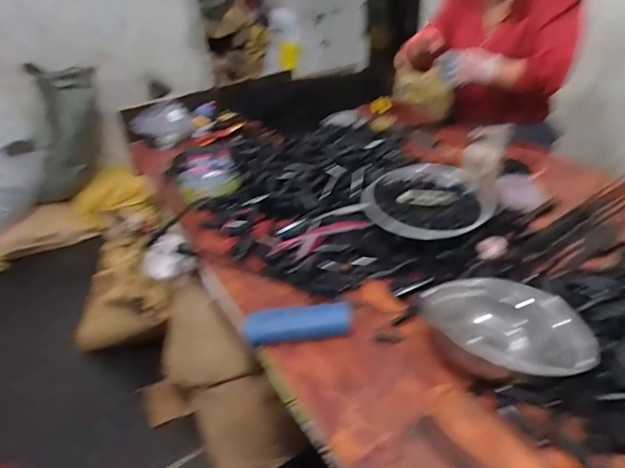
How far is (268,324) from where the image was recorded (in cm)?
67.4

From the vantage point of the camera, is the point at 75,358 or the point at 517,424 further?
the point at 75,358

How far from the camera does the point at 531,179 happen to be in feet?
3.348

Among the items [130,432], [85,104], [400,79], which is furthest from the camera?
[400,79]

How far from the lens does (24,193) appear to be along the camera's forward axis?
2.008 m

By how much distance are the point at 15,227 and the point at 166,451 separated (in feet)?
4.584

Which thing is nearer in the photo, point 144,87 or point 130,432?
point 130,432

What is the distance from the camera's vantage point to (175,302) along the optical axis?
1.223 m

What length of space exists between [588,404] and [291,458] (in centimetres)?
82.8

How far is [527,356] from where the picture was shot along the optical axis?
579 mm

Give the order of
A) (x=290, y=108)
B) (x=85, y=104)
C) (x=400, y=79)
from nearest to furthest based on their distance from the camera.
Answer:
(x=290, y=108) → (x=85, y=104) → (x=400, y=79)

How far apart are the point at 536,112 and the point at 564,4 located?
292 millimetres

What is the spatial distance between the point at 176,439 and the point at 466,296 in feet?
3.558

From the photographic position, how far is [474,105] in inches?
51.27

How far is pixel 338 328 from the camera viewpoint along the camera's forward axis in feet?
2.244

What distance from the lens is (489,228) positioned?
86.7 cm

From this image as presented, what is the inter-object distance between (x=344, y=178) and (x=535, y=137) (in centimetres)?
90.7

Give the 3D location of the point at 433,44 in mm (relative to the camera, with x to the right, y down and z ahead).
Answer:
(353, -553, 1275)

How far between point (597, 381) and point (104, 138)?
2473mm

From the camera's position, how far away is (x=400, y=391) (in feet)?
1.951

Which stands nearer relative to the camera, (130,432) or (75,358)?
(130,432)

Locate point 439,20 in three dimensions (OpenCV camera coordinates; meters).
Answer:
(0.420, -0.712, 1.453)

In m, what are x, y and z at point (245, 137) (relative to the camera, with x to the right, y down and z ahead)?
(-0.208, -0.300, 1.333)
